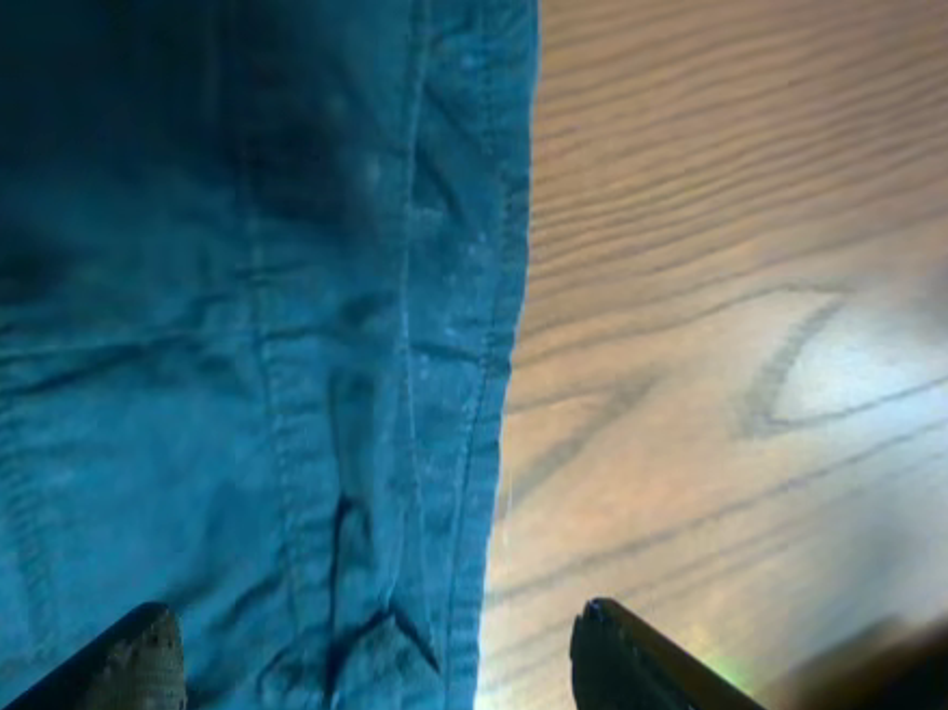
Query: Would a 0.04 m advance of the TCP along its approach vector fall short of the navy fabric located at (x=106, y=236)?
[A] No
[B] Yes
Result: [B]
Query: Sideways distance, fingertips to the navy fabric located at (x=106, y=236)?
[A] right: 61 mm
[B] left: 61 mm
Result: [B]
